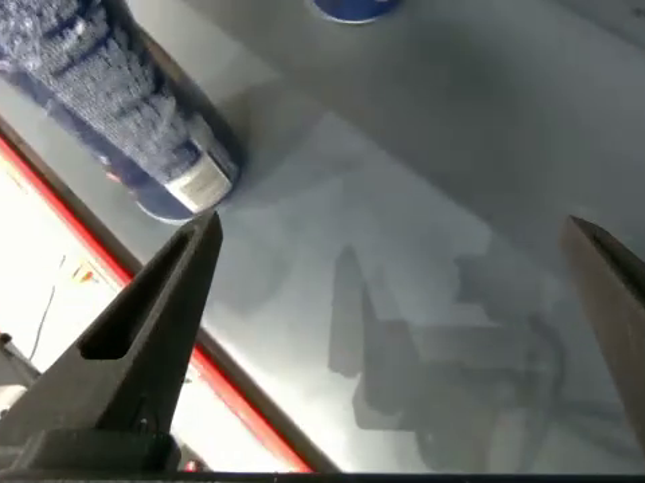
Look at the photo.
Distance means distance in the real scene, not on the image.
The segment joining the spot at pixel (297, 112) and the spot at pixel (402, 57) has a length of 7.7cm.
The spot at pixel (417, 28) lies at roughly 28.3cm from the camera.
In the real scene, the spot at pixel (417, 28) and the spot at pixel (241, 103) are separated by 12.6cm, point to point.
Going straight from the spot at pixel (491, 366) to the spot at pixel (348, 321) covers 7.5cm.
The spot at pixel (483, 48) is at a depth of 26.9cm.
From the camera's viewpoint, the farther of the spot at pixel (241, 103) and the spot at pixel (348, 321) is the spot at pixel (241, 103).
